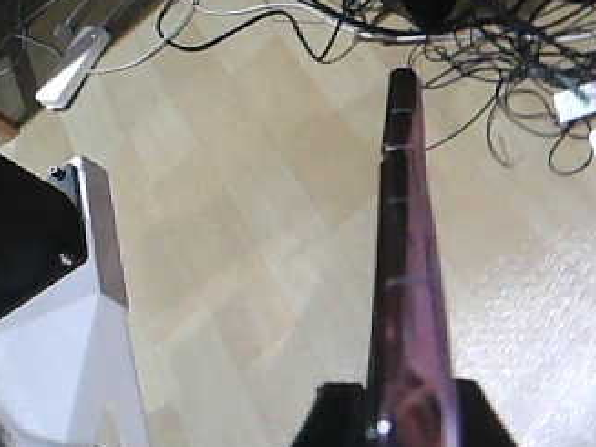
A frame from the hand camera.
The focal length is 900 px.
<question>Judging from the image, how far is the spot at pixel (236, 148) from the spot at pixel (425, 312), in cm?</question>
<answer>159.1 centimetres</answer>
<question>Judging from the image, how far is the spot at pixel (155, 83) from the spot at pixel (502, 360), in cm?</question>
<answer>108.0 centimetres</answer>
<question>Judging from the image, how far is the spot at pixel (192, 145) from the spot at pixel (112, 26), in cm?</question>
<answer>54.9 centimetres</answer>
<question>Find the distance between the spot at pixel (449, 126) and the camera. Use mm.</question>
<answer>1434 millimetres</answer>
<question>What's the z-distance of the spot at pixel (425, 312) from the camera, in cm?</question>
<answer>11.3 centimetres</answer>
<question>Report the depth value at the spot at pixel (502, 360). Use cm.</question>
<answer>118.9 centimetres</answer>
